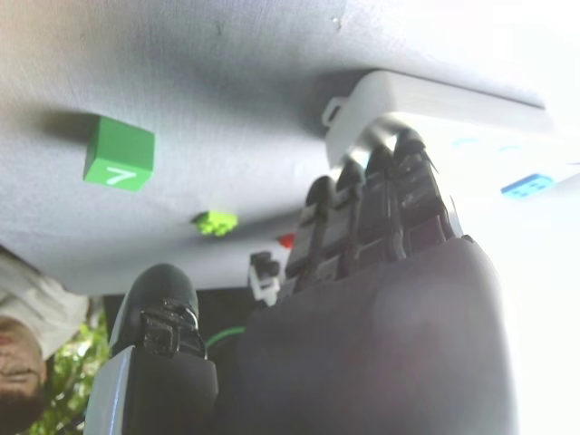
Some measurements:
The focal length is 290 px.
> Along the viewing direction, how far away is the point at column 402, row 47 in centimeters? Round it. Just the number.
19
> If I'm looking through this camera, how far away is the point at column 459, row 51 in centimeters? Round it. Just the number.
20
> Using depth, how far is the point at column 14, row 171 from the point at column 224, row 26 in centimeters? Round it. Just the number.
24
> How far back from the lens is the point at column 455, row 43 in centimeters? Round it. Just the number.
19
> in the picture how much farther away the point at column 101, row 116 is than the point at column 224, row 26
Report lengths in centimeters. Round it. Just the number.
5
